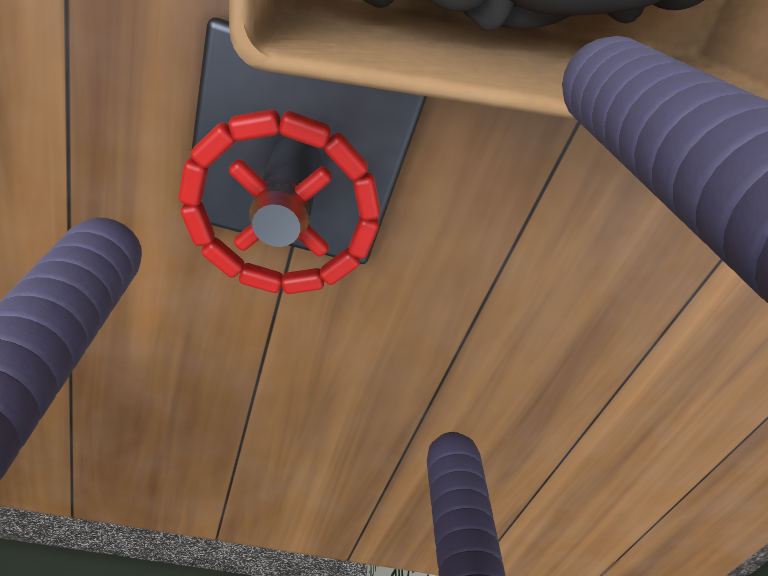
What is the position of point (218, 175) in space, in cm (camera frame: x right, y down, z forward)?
(-9.7, -6.6, 32.0)

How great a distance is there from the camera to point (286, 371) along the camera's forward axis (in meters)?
0.424

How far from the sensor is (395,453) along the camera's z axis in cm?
48.2

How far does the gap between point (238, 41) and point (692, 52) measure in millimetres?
245

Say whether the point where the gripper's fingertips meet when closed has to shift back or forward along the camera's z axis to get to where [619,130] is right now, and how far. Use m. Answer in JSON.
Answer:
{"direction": "back", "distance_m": 0.057}

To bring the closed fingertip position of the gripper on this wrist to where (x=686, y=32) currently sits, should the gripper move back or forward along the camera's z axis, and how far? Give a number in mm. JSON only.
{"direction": "forward", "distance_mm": 139}

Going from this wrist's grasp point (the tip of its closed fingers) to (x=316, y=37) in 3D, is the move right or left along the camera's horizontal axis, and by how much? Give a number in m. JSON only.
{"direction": "left", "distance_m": 0.023}

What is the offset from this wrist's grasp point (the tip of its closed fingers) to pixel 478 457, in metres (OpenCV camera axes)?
(0.029, 0.054, 0.023)

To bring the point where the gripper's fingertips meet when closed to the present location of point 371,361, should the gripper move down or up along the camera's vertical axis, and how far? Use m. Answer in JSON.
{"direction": "down", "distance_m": 0.060}

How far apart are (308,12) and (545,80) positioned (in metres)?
0.103

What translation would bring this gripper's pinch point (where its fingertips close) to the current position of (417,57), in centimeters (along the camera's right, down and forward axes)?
(1.2, -7.6, 4.4)

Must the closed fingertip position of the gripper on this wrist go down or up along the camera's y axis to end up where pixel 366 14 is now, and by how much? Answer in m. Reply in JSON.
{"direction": "up", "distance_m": 0.119}

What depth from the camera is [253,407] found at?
44.7cm

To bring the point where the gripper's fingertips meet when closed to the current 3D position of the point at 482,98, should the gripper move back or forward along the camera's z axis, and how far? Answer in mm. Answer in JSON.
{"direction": "forward", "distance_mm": 27}

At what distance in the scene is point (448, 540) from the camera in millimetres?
141

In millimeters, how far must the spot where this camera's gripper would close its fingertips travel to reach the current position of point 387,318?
255

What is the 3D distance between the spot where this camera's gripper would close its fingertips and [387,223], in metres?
0.213

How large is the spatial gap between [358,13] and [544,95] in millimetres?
113

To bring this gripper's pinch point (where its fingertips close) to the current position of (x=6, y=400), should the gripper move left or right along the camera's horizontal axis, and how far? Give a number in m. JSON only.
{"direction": "left", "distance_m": 0.057}

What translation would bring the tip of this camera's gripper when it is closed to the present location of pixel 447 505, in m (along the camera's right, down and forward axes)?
(0.017, 0.062, 0.008)
